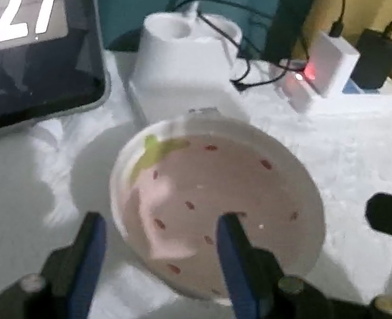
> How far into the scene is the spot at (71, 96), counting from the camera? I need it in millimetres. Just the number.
240
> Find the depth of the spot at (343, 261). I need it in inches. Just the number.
8.9
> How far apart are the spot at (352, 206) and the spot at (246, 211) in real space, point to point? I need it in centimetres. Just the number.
11.2
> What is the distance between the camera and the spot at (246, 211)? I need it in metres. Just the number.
0.223
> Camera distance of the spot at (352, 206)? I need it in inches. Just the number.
10.5
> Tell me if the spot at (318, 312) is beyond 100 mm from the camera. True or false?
False
